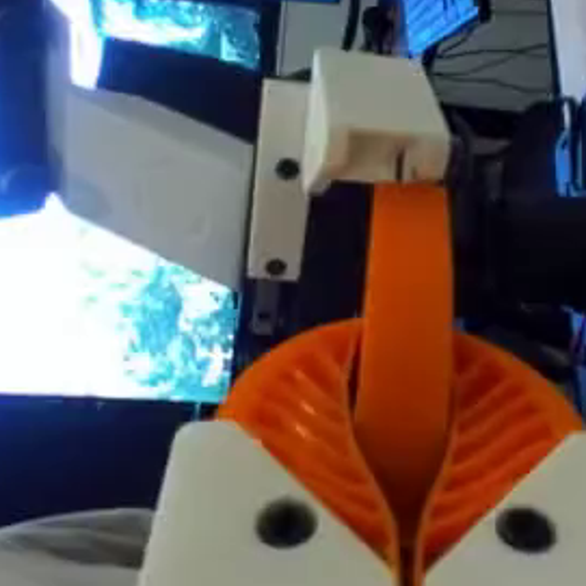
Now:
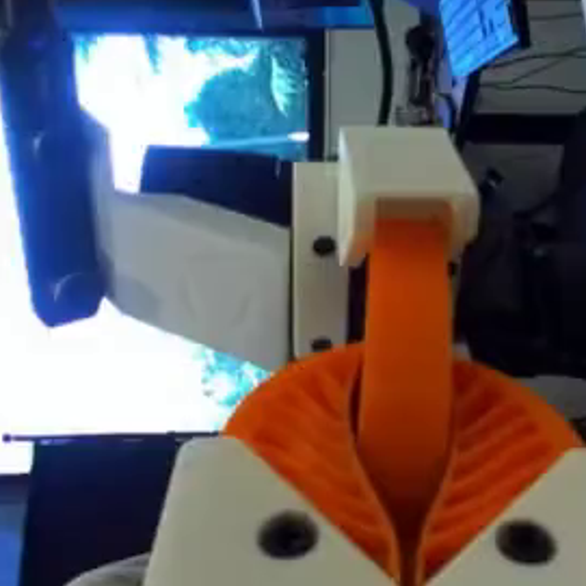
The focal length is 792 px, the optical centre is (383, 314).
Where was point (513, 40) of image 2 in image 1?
[473, 12]
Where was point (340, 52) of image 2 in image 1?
[294, 26]
